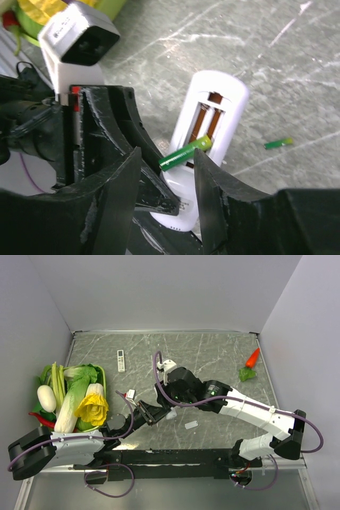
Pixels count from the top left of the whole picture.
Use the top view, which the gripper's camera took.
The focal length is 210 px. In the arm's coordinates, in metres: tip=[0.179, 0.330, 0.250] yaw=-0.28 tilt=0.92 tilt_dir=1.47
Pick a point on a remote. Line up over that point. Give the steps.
Remote: pixel (215, 106)
Where the gripper would land: (172, 150)
Offset right in the picture ≈ 0.033 m
Offset up in the picture ≈ 0.032 m
Picture right, in the arm's axes = (cos(yaw), sin(yaw)) = (cos(-0.28), sin(-0.28)) = (0.961, -0.276)
Picture up, in the arm's axes = (-sin(yaw), cos(yaw)) = (0.276, 0.961)
Move = offset right × picture right + offset up × picture up = 0.033 × (0.961, -0.276) + 0.032 × (0.276, 0.961) = (0.041, 0.022) m
Goal = tip + move = (0.179, 0.330) + (0.041, 0.022) = (0.220, 0.352) m
Distance to move = √(0.041² + 0.022²) = 0.047 m
Lined up already (within 0.02 m)? 0.047 ≥ 0.02, so no
